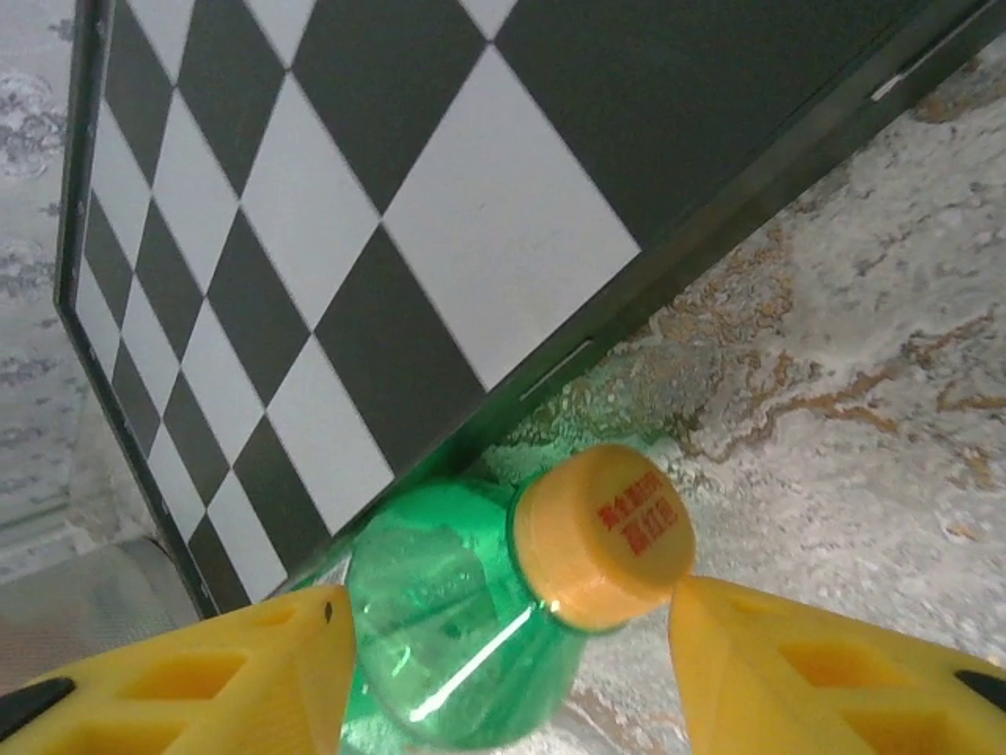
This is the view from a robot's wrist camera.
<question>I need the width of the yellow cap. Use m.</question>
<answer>0.031 meters</answer>
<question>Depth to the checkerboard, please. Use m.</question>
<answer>0.122 meters</answer>
